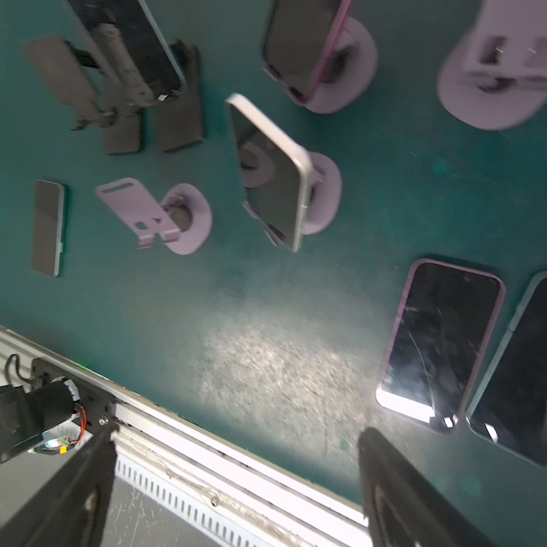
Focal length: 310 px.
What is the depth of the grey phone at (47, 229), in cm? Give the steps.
Real size ≈ 14.8 cm
Endpoints: (46, 274), (50, 181)
Size in pixels = √((50 − 46)² + (274 − 181)²) = 93 px
Distance = focal length × real size / size in pixels = 310 × 14.8 / 93 = 49.3 cm
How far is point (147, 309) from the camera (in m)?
0.45
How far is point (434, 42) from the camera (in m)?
0.28
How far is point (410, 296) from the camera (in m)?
0.30
